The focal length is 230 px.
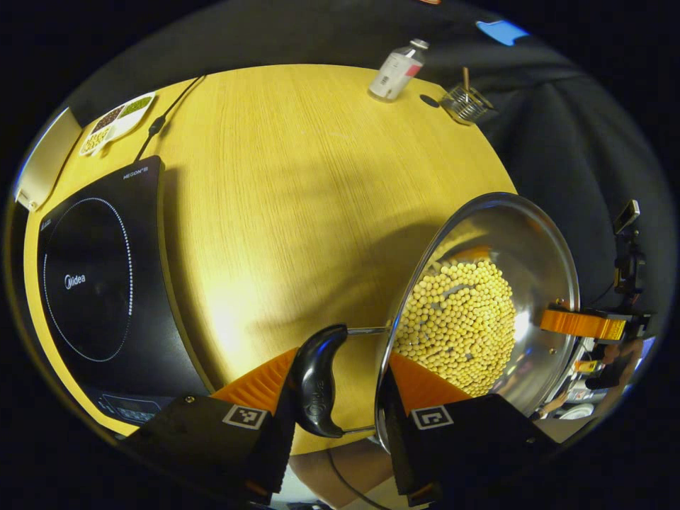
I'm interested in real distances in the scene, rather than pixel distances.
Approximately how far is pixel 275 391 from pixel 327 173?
0.181 metres

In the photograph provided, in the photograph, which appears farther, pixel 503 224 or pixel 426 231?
pixel 426 231

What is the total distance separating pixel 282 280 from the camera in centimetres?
15.9

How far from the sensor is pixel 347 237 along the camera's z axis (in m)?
0.178

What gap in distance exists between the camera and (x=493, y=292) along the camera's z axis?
0.199 metres

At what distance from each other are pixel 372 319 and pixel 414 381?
84mm

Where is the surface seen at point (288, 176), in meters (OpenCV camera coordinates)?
(-0.042, -0.073, 0.171)

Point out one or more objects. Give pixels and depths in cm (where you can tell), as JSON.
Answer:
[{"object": "black induction cooktop", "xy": [93, 284]}, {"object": "pale board", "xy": [47, 159]}, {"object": "bottle", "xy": [397, 71]}, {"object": "round wooden table", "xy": [313, 176], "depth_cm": 17.7}, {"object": "wire basket", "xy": [467, 103]}]

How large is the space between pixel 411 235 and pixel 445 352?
129 millimetres

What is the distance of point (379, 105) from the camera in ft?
0.715

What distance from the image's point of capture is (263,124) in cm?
17.1

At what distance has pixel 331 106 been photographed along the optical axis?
0.197m

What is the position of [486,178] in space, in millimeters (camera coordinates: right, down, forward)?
(204, -123, 252)

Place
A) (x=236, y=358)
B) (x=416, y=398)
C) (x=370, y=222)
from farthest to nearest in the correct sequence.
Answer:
(x=370, y=222) → (x=236, y=358) → (x=416, y=398)

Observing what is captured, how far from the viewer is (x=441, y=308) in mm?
186

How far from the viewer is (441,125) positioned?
248 mm

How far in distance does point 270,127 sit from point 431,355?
0.277 m

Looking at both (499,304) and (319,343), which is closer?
(319,343)
